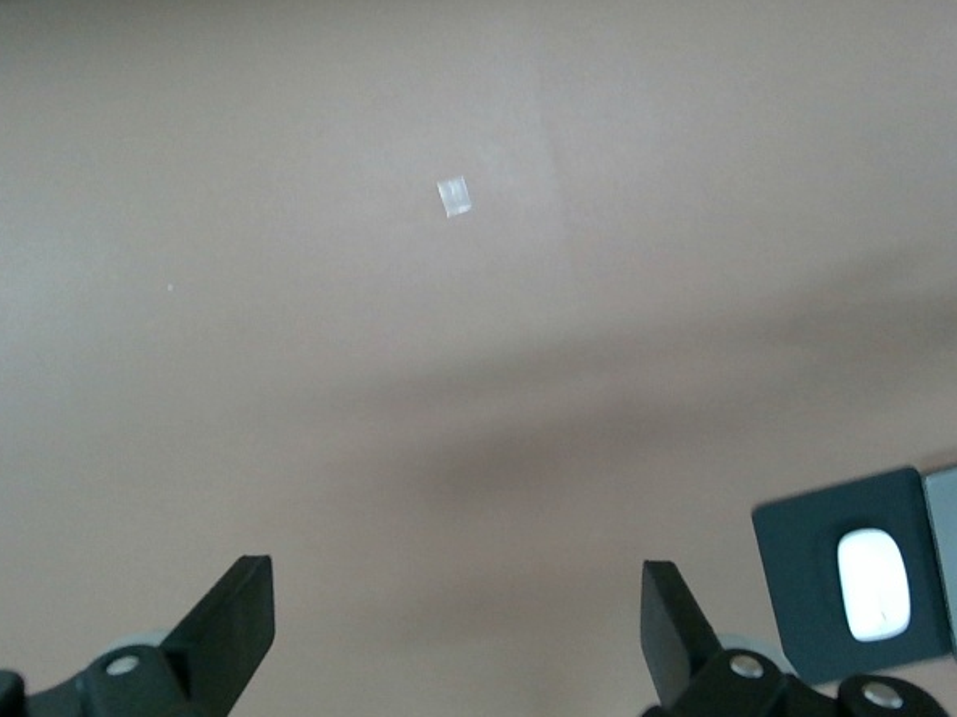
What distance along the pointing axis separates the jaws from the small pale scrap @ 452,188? 16.3 inches
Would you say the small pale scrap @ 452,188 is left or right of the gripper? left
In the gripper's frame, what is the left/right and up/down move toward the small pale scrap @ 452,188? left 1.3 inches and up 6.3 inches
